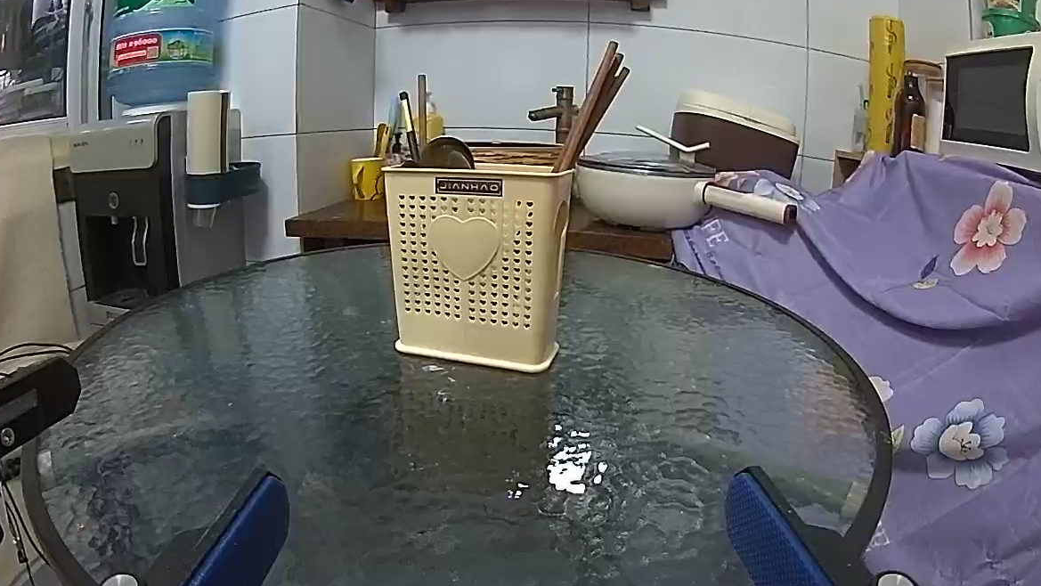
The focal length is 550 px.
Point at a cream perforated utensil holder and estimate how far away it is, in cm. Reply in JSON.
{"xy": [477, 239], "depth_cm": 40.8}
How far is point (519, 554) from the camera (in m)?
0.247
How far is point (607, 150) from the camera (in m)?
1.375
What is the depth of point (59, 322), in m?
0.957
